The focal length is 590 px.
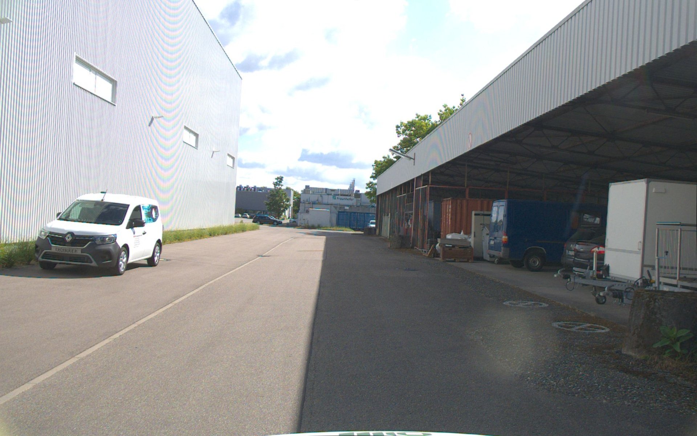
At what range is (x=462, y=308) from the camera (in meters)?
10.5

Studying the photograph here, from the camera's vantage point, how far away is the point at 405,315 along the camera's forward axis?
9658 mm

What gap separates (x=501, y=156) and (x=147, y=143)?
62.4 feet

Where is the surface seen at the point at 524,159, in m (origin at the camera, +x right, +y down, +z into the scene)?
(9.39, -2.90, 32.38)

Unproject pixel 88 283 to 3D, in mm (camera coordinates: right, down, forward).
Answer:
(-5423, 1345, 11959)

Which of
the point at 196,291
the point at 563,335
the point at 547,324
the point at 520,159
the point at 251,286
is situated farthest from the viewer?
the point at 520,159

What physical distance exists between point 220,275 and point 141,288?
3.82 metres

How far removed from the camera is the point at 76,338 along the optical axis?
7.26 metres

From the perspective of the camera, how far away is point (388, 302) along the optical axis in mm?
11029

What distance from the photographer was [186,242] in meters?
28.7

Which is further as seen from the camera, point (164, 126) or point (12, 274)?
point (164, 126)

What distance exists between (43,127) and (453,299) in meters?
14.9

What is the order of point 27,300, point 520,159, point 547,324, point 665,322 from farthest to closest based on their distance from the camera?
1. point 520,159
2. point 27,300
3. point 547,324
4. point 665,322

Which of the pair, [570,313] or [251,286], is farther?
[251,286]

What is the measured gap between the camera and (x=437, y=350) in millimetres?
7023

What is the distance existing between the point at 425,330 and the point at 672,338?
3126 mm

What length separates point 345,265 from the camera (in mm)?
19424

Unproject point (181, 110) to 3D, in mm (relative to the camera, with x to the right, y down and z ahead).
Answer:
(-10783, -6186, 36590)

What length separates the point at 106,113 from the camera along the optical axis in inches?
962

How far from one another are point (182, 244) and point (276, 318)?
61.2 ft

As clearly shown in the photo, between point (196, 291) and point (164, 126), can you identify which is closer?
point (196, 291)

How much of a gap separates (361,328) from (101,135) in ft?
64.0

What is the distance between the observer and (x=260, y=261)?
69.3 feet
